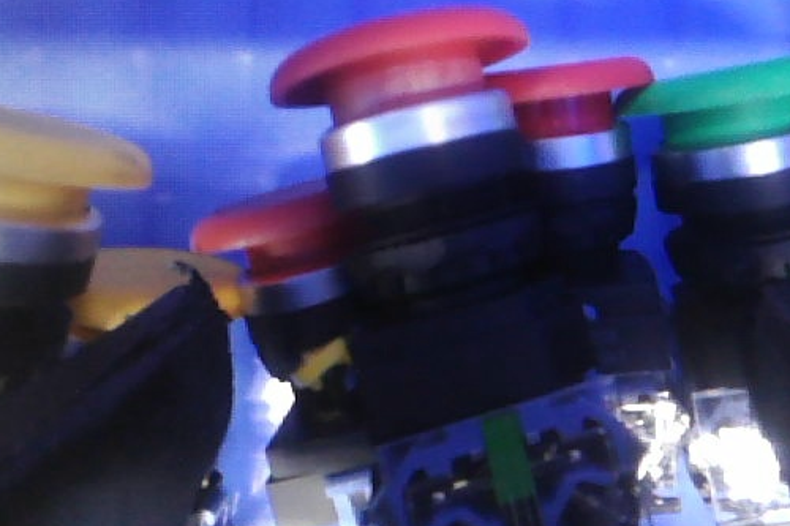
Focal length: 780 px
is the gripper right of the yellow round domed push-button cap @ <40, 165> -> Yep
